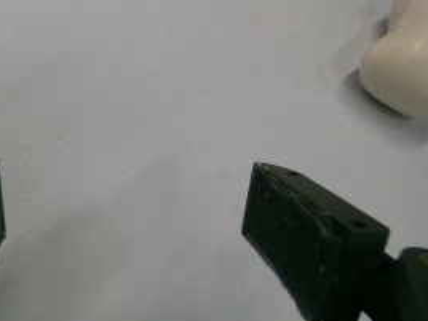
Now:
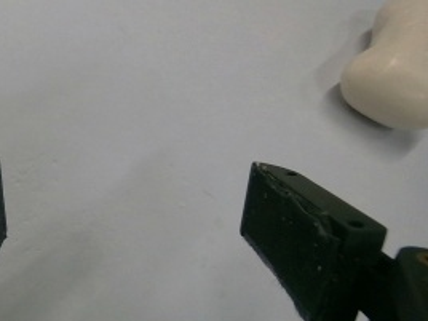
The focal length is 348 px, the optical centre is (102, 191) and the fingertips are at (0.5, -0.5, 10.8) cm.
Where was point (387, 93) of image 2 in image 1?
[412, 78]
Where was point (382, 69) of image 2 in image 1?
[407, 53]
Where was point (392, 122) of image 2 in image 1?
[411, 110]
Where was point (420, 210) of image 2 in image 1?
out of view
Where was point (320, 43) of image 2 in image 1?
[335, 29]
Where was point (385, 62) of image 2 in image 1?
[410, 46]
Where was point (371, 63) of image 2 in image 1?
[395, 46]
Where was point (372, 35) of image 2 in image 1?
[389, 23]
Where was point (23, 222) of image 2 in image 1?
[24, 204]
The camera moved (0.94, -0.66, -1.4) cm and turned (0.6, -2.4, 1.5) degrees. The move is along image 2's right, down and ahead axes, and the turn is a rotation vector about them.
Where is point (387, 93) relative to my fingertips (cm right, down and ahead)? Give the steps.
In image 1: (412, 78)
Lens distortion: small
Corrected for the turn = (412, 78) rotated by (-0.6, 2.4, -1.5) degrees = (435, 69)
Shift in x = 435 - 387 = 48 px
Pixels from centre = 435 - 102 = 333 px
Depth = (focal length × move right - pixels from centre × move ahead) / shift = (348 × 0.94 - 333 × (-1.4)) / 48 = (327.12 - (-466.2)) / 48 = 793.32 / 48 = 16.5 cm
Right of the camera ≈ 13.7 cm
Down from the camera ≈ -4.7 cm
From the fingertips = (right, down, depth) - fingertips = (13.7, -4.7, 16.5) - (0.5, -0.5, 10.8) = (13.2, -4.2, 5.7) cm
Between the fingers? no
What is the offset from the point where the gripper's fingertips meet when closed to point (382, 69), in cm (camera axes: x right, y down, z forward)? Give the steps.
In image 1: (407, 53)
Lens distortion: small
Corrected for the turn = (407, 53) rotated by (-0.6, 2.4, -1.5) degrees = (428, 44)
Shift in x = 428 - 382 = 46 px
Pixels from centre = 428 - 102 = 326 px
Depth = (focal length × move right - pixels from centre × move ahead) / shift = (348 × 0.94 - 326 × (-1.4)) / 46 = (327.12 - (-456.4)) / 46 = 783.52 / 46 = 17.0 cm
Right of the camera ≈ 13.8 cm
Down from the camera ≈ -6.1 cm
From the fingertips = (right, down, depth) - fingertips = (13.8, -6.1, 17.0) - (0.5, -0.5, 10.8) = (13.3, -5.6, 6.2) cm
Between the fingers? no
